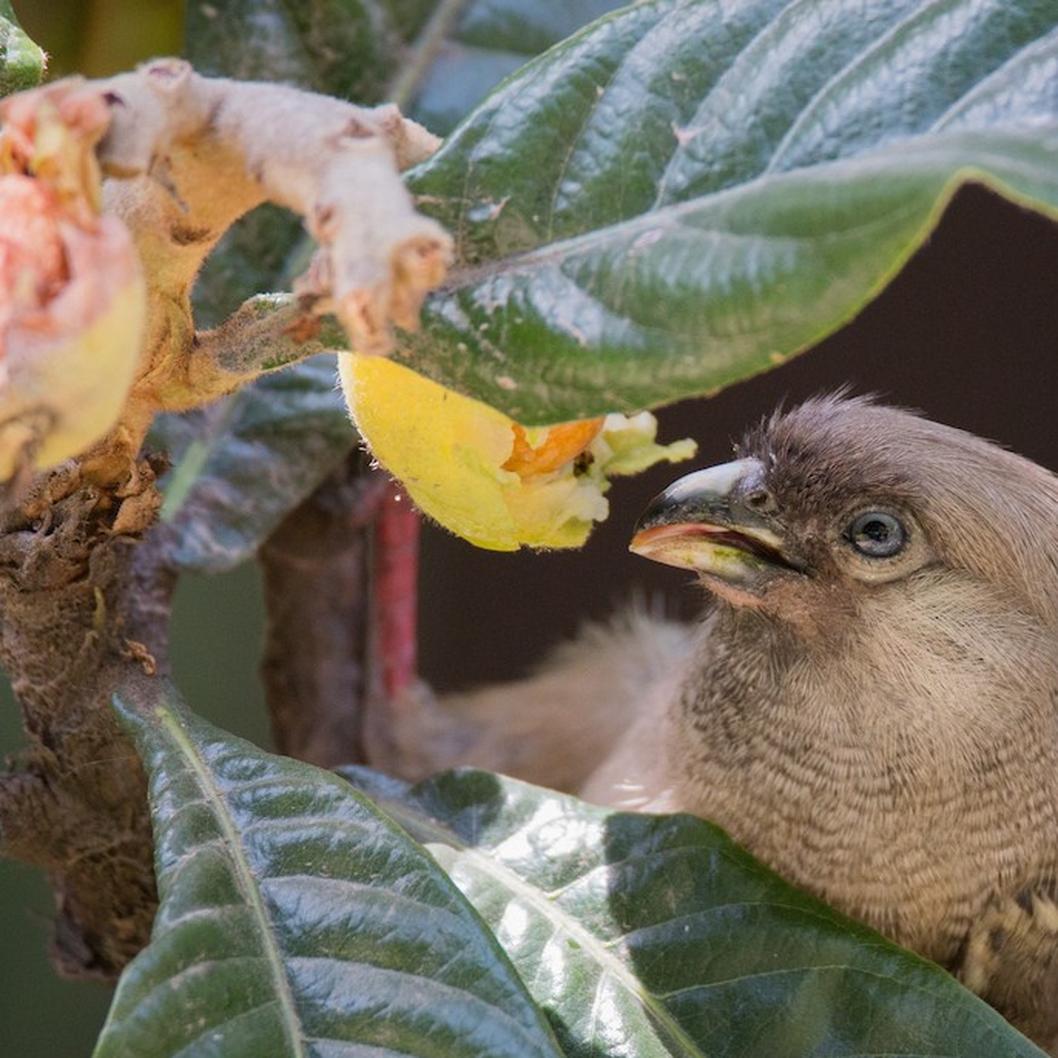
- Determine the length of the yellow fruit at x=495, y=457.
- 3.8 centimeters
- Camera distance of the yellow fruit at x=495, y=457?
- 26.2 centimeters
